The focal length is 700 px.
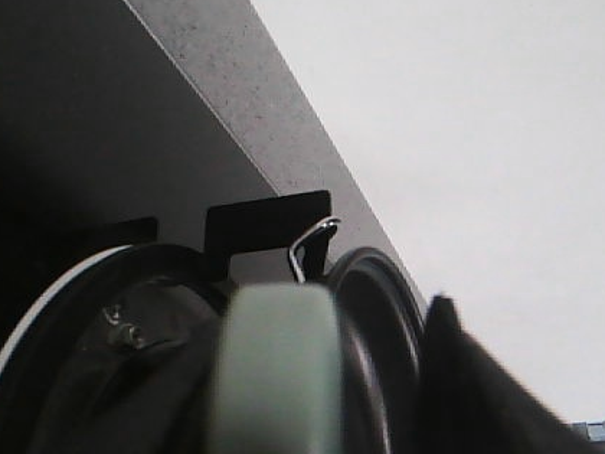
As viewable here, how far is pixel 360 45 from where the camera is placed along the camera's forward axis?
42.6cm

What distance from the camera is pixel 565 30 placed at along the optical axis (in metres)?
0.40

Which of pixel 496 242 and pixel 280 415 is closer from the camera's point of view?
pixel 280 415

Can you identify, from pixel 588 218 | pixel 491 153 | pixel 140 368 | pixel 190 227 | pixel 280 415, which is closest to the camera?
pixel 280 415

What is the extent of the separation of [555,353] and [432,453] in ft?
2.70

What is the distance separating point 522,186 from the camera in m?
0.55

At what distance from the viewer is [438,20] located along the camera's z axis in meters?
0.40

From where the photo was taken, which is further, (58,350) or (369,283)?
(369,283)

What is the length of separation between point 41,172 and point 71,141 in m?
0.02

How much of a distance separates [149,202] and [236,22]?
0.15 meters

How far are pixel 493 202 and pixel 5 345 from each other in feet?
1.46

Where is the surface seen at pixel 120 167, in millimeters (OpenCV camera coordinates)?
(-66, -22, 263)

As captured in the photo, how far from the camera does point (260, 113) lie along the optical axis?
39.6 centimetres

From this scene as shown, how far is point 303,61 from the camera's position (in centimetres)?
44.3

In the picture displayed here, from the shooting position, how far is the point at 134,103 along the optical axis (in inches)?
10.83

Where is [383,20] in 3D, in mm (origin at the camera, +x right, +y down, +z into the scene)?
(47, -119, 406)

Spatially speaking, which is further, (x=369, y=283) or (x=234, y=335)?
(x=369, y=283)

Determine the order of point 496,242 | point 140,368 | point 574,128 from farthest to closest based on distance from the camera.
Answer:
point 496,242 → point 574,128 → point 140,368

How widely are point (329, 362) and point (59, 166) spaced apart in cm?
16.8

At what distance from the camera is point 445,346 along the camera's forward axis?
0.11m

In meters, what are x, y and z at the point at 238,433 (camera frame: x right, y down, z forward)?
(-0.007, 0.024, 0.083)

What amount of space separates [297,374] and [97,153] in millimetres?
185

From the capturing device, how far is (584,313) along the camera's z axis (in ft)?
2.47
